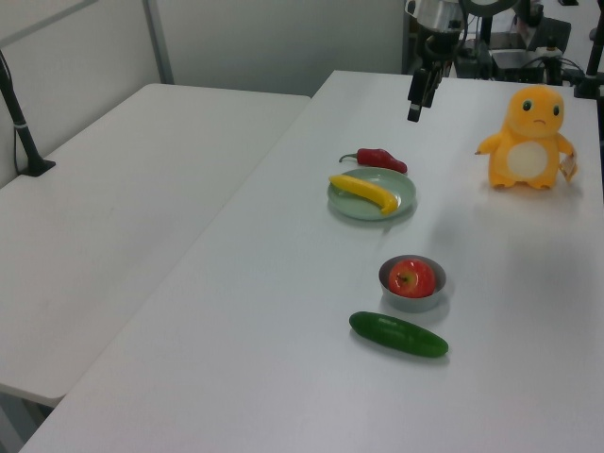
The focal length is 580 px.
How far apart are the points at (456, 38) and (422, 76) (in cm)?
9.2
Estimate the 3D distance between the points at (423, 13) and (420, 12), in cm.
1.0
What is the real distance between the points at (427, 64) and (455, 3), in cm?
11.2
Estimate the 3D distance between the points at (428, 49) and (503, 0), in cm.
18.9
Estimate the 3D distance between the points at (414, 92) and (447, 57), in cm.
8.5
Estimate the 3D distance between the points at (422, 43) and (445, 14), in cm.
6.7
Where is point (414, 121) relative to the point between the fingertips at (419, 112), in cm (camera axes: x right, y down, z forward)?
-1.7, 2.4, -4.0
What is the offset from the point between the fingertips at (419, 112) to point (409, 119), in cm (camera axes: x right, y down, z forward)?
-2.7, 2.0, -3.7
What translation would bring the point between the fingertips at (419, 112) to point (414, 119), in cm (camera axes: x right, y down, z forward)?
-1.9, 2.2, -4.8
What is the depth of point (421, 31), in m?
1.04
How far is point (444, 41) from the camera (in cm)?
102.4
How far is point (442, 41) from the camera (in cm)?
102.4
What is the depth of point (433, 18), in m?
1.00
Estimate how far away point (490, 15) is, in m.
0.89
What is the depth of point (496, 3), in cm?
87.0
